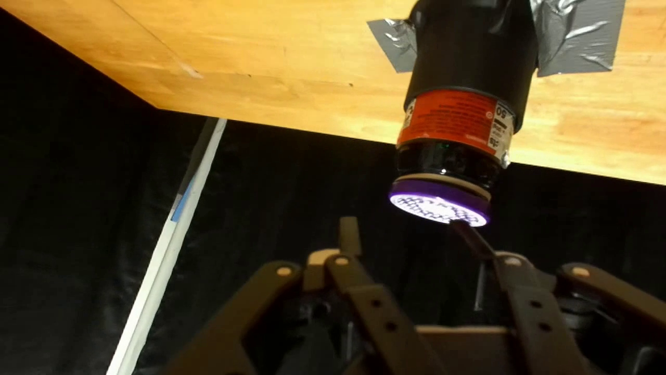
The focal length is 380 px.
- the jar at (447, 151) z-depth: 233 millimetres
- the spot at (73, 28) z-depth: 488 millimetres
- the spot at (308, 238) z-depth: 731 millimetres
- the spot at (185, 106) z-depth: 658 millimetres
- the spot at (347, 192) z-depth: 724 millimetres
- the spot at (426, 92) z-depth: 251 millimetres
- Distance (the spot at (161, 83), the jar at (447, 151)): 504 millimetres
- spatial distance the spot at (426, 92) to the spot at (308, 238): 518 millimetres
